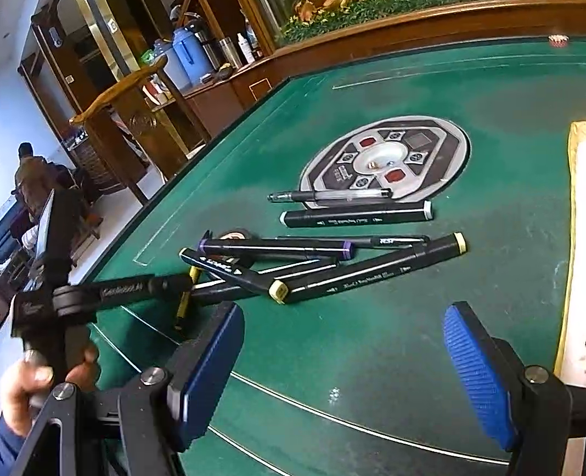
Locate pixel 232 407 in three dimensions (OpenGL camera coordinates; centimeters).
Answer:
(-4.6, -11.9, -21.6)

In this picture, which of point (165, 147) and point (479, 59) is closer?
point (479, 59)

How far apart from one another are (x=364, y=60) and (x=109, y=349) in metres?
0.722

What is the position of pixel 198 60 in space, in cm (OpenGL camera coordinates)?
(-56.8, 98.4, -167.7)

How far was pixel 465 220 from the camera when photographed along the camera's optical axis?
0.241 meters

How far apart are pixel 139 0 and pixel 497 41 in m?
2.352

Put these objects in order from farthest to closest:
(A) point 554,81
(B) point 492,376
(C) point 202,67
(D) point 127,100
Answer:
1. (C) point 202,67
2. (D) point 127,100
3. (A) point 554,81
4. (B) point 492,376

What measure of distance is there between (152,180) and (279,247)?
128.04 inches

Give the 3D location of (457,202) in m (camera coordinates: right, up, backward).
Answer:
(0.137, 0.029, -0.258)

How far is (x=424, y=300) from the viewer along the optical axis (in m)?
0.211

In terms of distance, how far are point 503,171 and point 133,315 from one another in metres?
0.413

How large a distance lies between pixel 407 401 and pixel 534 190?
197 mm

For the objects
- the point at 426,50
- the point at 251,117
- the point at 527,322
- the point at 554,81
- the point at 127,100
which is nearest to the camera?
the point at 527,322

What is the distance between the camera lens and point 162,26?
6.308ft

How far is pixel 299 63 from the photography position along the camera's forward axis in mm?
1424

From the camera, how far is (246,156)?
535mm

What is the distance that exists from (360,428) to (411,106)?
40.4cm

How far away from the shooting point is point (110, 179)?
3.604 meters

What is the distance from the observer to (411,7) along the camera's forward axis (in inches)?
41.43

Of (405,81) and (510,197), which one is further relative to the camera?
(405,81)

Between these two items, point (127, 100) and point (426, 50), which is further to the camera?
point (127, 100)

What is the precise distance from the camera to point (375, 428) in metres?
0.165

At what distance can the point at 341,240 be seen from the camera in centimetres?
28.0
